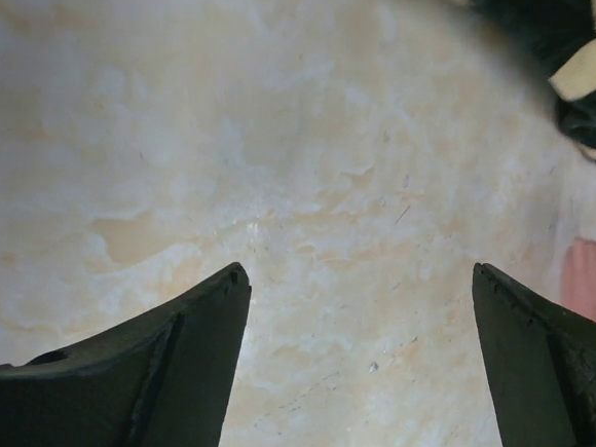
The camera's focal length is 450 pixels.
Prompt: Distance of the spot at pixel <333, 68> from the lens? Give it in centimetres. Use a full sentence.
Response: Relative to the camera, the spot at pixel <333, 68> sits at a depth of 28.7 cm.

Prompt: Distance of the spot at pixel <11, 324> from the lens? Give it in centimetres. Use a full sentence.
Response: Relative to the camera, the spot at pixel <11, 324> sits at a depth of 23.6 cm.

Prompt: Distance of the spot at pixel <419, 323> from the lens? Give it in centimetres. Use a full sentence.
Response: Relative to the camera, the spot at pixel <419, 323> sits at a depth of 35.6 cm.

Prompt: Distance of the spot at pixel <12, 226> from the lens? Give it in centimetres. Use a full sentence.
Response: Relative to the camera, the spot at pixel <12, 226> sits at a depth of 22.9 cm.

Prompt: Distance of the spot at pixel <115, 48> from the lens? Give it in centimetres. Use a full sentence.
Response: Relative to the camera, the spot at pixel <115, 48> sits at a depth of 23.4 cm.

